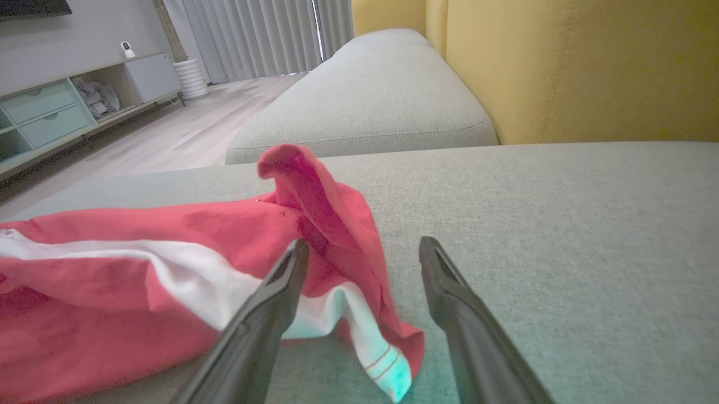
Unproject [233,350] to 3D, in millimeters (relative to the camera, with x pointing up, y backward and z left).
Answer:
(-30, -64, 30)

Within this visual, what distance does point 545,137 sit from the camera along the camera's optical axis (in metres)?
0.42

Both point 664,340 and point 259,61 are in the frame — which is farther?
point 259,61

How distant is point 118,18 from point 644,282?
11.999 ft

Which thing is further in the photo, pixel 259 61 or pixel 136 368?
pixel 259 61

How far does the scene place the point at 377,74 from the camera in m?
0.75

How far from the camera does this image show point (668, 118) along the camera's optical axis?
1.187 ft

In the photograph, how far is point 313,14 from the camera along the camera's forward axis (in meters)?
3.03

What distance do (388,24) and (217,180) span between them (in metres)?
2.51

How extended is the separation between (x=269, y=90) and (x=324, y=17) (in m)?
1.11

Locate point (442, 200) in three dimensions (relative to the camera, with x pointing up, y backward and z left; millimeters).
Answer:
(20, -225, -67)

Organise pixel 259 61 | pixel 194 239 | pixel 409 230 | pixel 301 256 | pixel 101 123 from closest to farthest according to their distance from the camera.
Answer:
pixel 301 256, pixel 194 239, pixel 409 230, pixel 101 123, pixel 259 61

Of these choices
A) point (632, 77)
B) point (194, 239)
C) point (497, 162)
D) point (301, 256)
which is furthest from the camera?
point (632, 77)

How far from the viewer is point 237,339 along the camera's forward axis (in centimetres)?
6.7

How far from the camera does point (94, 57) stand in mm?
2114

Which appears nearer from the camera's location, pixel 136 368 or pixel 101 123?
pixel 136 368

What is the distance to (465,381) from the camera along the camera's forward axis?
6.5cm

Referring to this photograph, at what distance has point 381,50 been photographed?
1.17 metres

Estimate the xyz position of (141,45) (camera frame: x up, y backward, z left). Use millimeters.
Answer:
(1714, -2538, 2083)

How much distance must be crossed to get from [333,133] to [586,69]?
388mm

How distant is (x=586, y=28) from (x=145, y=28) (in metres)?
3.65

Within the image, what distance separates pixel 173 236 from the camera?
0.396 ft

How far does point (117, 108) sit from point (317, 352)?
3093 mm
